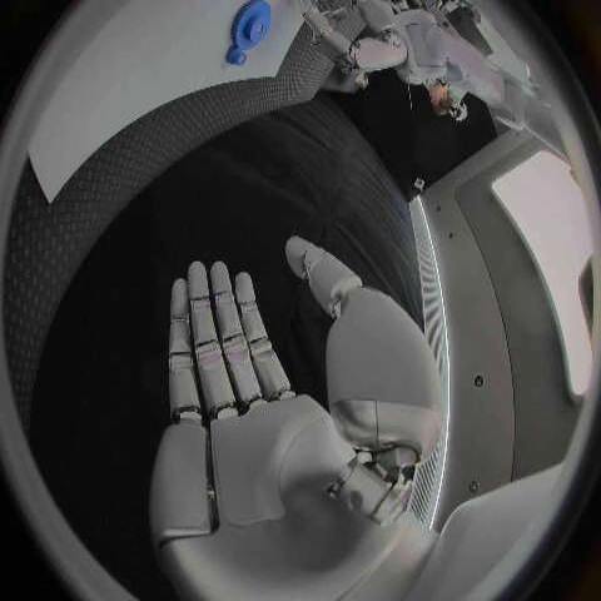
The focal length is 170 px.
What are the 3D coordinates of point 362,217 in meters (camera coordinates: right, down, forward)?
(0.547, -0.536, 1.255)

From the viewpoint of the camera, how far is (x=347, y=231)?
1.07 m

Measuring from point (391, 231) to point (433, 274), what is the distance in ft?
2.32

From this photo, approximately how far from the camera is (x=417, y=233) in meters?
2.14

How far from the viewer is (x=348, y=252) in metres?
1.01

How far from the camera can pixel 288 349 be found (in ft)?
1.99

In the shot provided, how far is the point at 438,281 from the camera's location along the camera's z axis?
1486 millimetres

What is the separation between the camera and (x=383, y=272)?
1223mm

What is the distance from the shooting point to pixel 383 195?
5.751 feet

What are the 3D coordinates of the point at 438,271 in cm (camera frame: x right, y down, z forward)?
(166.8, -25.9, 152.9)

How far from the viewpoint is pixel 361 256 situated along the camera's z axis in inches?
42.66

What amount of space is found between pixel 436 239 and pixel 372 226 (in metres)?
1.27

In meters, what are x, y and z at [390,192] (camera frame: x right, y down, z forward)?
(1.337, -1.211, 1.983)

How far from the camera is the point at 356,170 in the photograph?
1475mm
